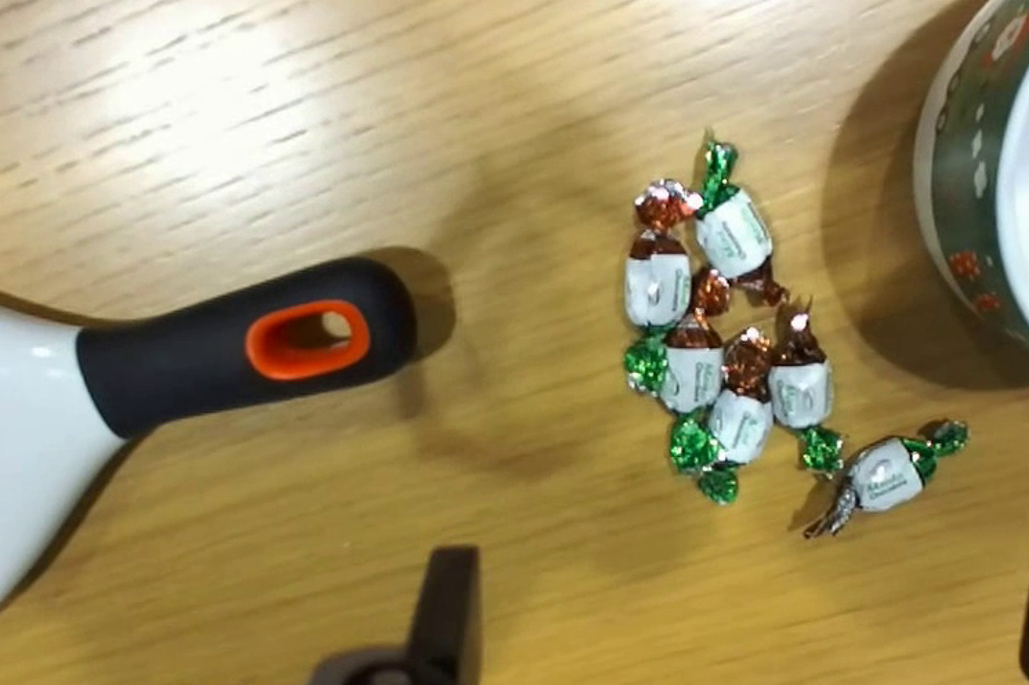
### Need depth of the black handle from the camera. I need it in cm.
~29.0 centimeters

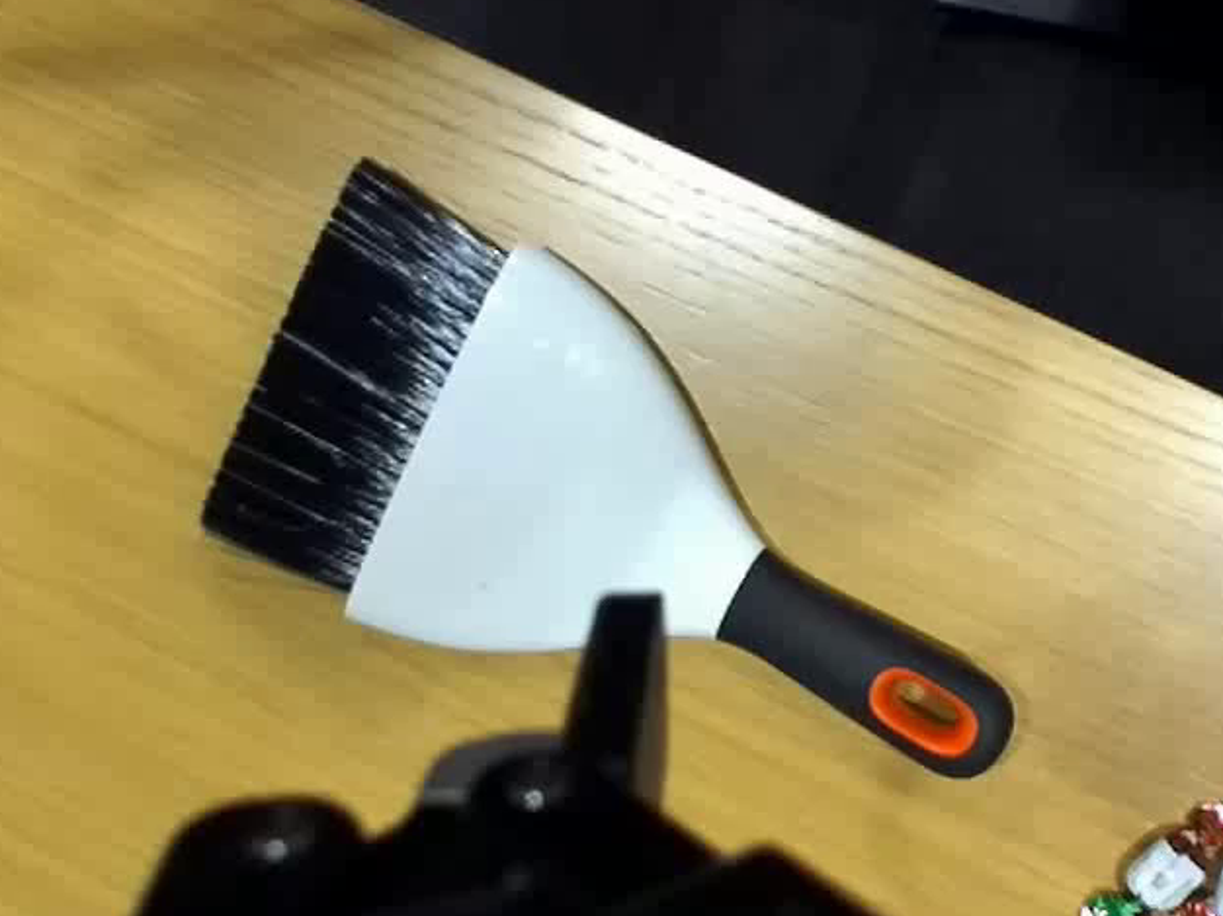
### Need depth of the black handle from the camera. I need it in cm.
~46.8 centimeters

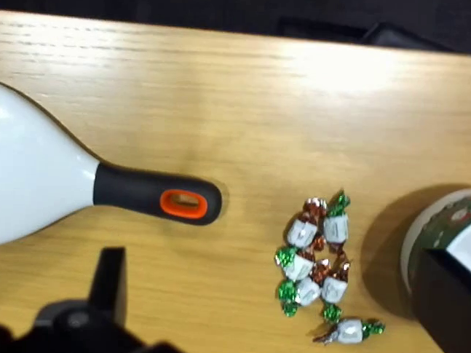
### Need depth of the black handle from the camera. I need it in cm.
~42.0 centimeters

